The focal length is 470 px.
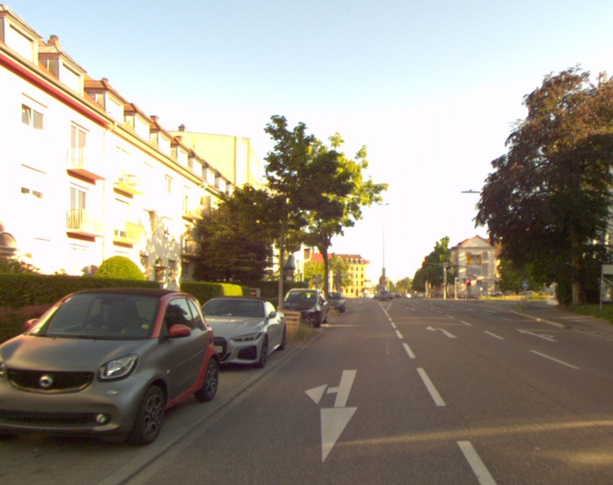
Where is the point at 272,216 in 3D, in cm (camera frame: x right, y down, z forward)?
(-98, -80, 1615)

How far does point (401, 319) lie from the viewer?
2562cm

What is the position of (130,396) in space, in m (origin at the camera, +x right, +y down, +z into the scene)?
(-1.64, 1.49, 4.64)

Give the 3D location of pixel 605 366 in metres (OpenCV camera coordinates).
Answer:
(6.81, 2.79, 9.65)

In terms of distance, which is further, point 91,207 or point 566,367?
point 91,207

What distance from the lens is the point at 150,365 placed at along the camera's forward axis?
509 cm

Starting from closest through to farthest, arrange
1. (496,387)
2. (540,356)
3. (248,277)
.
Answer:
(496,387)
(540,356)
(248,277)

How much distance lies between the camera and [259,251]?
39.0m

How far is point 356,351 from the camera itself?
41.5ft

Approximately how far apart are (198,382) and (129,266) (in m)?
20.1

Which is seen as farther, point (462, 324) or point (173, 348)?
point (462, 324)

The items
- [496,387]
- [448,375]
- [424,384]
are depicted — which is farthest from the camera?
[448,375]

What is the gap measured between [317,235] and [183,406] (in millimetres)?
24171

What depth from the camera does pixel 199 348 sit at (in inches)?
247

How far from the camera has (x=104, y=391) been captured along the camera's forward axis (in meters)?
4.73

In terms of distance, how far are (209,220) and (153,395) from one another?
37077 millimetres

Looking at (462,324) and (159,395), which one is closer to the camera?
(159,395)

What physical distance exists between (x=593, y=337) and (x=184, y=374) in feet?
55.0

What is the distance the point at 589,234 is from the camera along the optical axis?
103 ft

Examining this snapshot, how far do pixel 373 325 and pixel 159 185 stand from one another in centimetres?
1952

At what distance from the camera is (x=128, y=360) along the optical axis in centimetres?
480

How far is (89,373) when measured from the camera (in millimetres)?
4654

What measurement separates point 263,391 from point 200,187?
116ft
